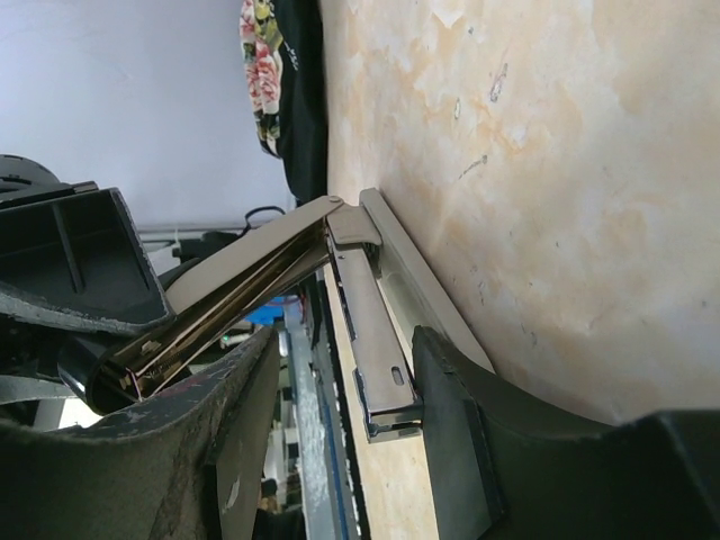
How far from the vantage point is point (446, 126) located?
152 mm

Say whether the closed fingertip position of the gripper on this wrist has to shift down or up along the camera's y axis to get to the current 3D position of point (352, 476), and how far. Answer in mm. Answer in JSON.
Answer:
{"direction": "down", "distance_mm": 152}

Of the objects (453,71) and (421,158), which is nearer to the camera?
(453,71)

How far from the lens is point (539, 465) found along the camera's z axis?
0.05 meters

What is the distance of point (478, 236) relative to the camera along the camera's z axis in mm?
135

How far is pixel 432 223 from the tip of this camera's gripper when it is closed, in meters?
0.06

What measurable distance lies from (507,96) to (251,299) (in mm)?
128

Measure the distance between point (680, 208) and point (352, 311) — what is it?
111mm

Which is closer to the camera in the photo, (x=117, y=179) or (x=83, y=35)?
(x=83, y=35)

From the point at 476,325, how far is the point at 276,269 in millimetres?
98

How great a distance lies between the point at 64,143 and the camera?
2.287ft

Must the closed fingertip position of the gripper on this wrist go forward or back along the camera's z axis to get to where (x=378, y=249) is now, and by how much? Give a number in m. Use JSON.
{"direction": "forward", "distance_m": 0.049}

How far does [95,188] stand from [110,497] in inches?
6.65

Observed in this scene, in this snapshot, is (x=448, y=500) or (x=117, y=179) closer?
(x=448, y=500)

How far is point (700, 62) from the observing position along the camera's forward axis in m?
0.07

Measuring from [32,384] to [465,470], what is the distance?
169mm

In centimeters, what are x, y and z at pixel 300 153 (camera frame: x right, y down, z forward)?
(-5.7, -11.7, 43.0)

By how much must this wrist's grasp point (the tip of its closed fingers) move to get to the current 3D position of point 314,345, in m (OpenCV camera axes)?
(-0.051, 0.066, 0.381)

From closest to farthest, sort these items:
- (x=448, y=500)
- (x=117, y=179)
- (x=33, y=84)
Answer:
(x=448, y=500)
(x=33, y=84)
(x=117, y=179)

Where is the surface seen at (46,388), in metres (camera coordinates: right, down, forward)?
(-0.121, 0.044, 0.168)

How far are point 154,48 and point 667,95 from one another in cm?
69.9

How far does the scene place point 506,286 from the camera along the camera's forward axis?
4.77 inches

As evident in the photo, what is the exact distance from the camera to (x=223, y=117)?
71.4 cm

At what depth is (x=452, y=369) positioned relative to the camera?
10.2cm

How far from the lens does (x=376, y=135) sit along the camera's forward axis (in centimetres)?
23.8

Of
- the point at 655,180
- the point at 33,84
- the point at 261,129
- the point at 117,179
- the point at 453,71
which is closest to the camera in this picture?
the point at 655,180

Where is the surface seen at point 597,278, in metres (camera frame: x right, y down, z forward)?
(0.048, 0.001, 0.088)
